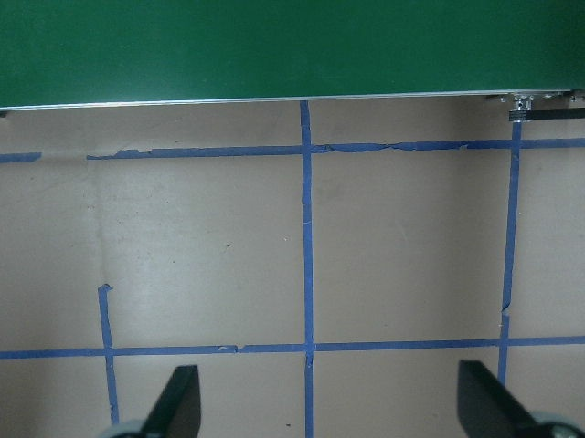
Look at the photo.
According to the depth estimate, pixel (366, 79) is 398 millimetres from the camera.
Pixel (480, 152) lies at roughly 483 millimetres from the camera.
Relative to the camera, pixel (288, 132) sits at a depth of 479 millimetres.
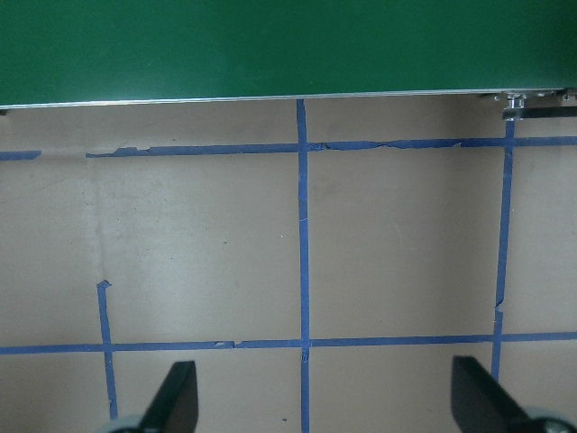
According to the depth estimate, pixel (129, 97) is 402 millimetres from the camera.
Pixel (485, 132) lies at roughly 480 millimetres from the camera.
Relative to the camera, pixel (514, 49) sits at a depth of 397 millimetres.
